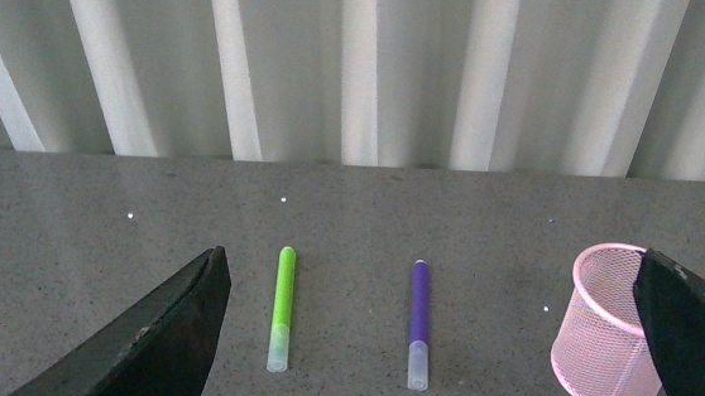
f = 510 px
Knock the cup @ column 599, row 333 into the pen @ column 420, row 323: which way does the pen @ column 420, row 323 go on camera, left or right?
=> left
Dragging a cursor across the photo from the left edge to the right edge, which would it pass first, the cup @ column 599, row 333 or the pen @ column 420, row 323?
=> the pen
